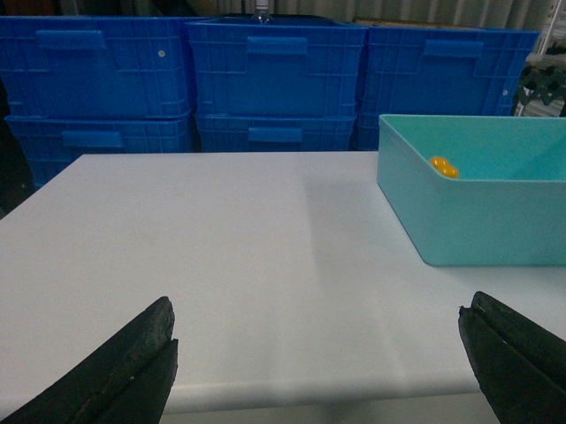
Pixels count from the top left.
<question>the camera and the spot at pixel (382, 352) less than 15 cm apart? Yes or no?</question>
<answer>no</answer>
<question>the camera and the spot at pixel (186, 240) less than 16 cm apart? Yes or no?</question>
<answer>no</answer>
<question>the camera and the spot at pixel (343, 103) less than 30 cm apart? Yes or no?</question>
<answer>no</answer>
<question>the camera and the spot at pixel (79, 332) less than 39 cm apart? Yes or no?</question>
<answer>yes</answer>
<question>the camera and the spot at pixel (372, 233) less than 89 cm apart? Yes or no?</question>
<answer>yes</answer>
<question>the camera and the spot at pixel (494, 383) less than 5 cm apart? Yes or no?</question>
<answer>no</answer>
